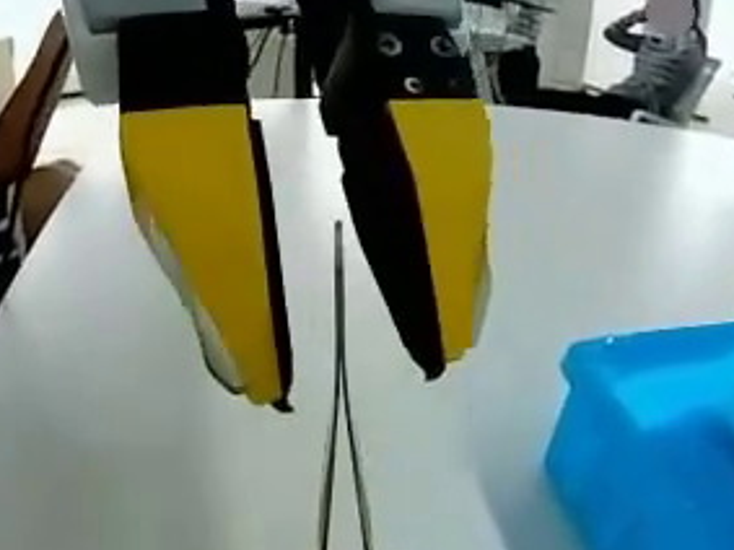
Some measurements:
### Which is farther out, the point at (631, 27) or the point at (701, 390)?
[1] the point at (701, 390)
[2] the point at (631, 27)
[2]

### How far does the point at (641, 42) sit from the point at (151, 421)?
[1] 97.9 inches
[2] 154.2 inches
[1]

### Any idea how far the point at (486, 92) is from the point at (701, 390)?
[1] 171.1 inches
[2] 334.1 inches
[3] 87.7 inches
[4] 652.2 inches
[3]

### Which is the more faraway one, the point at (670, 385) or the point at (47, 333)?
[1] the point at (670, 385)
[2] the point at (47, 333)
[2]

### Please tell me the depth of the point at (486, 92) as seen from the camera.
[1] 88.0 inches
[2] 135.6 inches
[1]

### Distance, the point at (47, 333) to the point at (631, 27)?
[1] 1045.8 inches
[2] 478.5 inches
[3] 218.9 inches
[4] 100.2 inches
[4]

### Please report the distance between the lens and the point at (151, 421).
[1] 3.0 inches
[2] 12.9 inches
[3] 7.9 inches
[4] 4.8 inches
[3]

